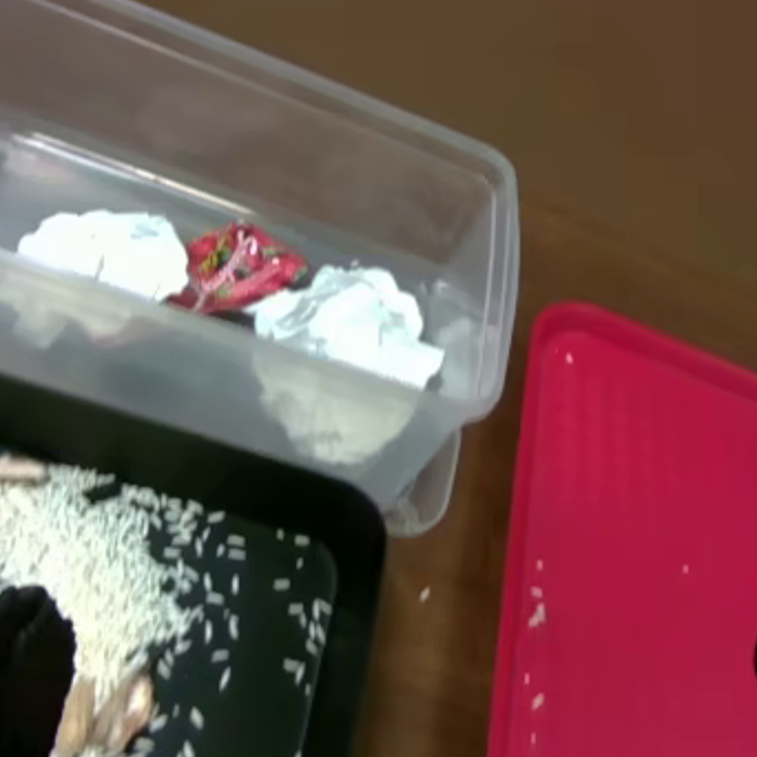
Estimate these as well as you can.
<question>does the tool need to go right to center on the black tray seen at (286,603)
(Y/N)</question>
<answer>N</answer>
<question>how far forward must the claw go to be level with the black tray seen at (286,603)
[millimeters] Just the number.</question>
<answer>155</answer>
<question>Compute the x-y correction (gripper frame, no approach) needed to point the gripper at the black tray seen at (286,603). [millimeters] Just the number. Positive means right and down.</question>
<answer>-54, 146</answer>
